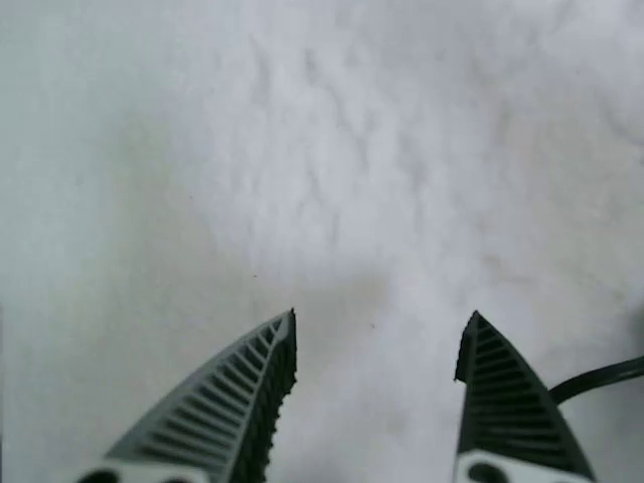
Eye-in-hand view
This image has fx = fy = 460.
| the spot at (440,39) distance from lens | 15 centimeters. |
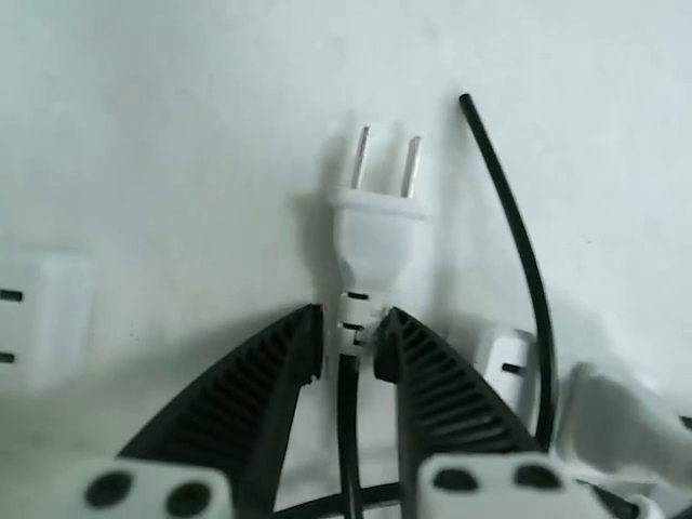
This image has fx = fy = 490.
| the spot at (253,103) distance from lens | 12 centimeters. |
